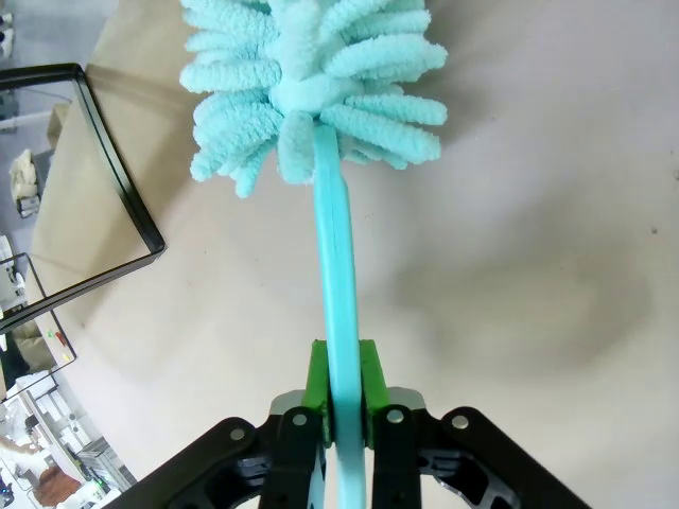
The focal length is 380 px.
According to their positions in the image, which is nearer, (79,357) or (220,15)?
(220,15)

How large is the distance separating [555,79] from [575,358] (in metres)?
0.130

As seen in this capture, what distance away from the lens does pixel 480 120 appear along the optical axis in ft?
0.479

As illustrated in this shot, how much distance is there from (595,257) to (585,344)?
1.75 inches

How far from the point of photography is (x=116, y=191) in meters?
0.284

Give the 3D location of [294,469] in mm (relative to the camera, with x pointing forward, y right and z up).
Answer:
(78, -10, -47)

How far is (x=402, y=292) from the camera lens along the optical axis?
7.58 inches

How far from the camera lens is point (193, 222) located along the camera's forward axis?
0.248 meters

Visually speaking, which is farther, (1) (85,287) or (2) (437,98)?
(1) (85,287)

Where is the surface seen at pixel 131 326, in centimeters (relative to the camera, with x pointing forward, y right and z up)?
(35.1, -21.4, -6.6)

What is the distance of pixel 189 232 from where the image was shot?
25.3 centimetres

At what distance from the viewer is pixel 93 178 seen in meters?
0.299

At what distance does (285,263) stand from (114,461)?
82.77 inches

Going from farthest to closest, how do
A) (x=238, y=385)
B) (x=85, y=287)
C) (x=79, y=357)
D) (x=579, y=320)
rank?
(x=79, y=357)
(x=238, y=385)
(x=85, y=287)
(x=579, y=320)

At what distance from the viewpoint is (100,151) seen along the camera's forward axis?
0.919 ft

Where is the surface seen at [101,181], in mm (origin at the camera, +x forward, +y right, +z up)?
(294, -214, 72)

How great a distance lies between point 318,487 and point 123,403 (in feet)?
1.648

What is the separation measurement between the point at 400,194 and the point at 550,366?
114 millimetres

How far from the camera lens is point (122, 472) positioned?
163.7 centimetres

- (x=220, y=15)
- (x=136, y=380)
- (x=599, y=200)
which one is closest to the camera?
(x=220, y=15)

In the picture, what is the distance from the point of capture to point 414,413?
0.102 metres

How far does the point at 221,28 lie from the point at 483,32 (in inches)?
4.07

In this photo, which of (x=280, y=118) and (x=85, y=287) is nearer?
(x=280, y=118)
